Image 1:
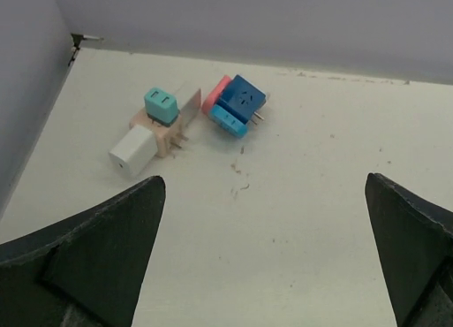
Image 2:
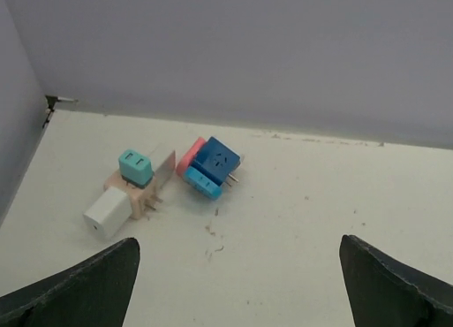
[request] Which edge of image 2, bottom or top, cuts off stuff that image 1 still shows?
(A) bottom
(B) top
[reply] (A) bottom
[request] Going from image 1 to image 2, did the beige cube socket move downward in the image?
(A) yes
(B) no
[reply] (A) yes
